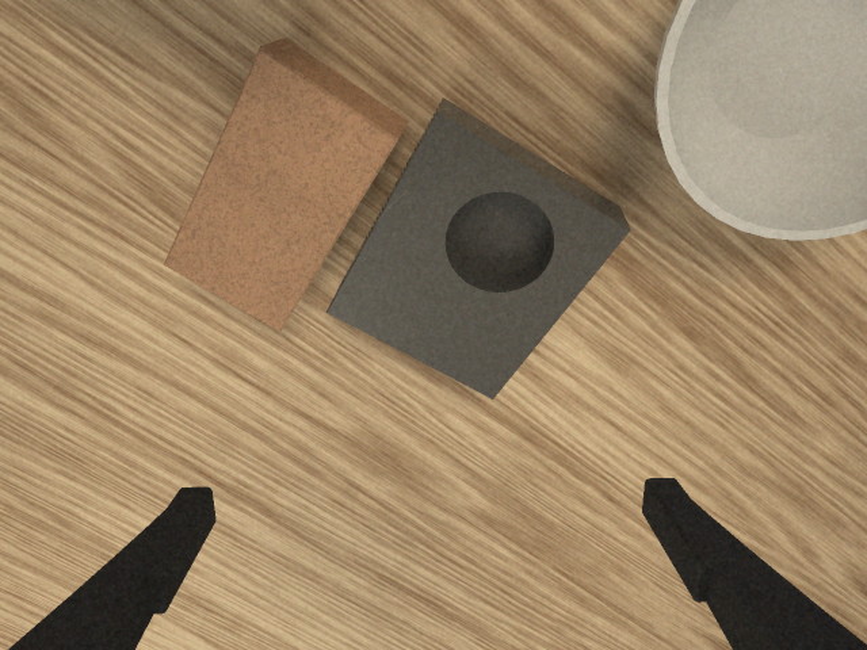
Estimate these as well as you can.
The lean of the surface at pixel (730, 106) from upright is 90°.
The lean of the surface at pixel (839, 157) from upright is 42°.
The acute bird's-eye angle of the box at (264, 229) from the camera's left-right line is 57°.
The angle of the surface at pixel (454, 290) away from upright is 90°.
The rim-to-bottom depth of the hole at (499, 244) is 1.5 cm.
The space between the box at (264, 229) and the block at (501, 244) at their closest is 0.6 cm.
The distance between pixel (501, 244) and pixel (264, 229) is 8.4 cm.
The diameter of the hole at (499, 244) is 3.7 cm.
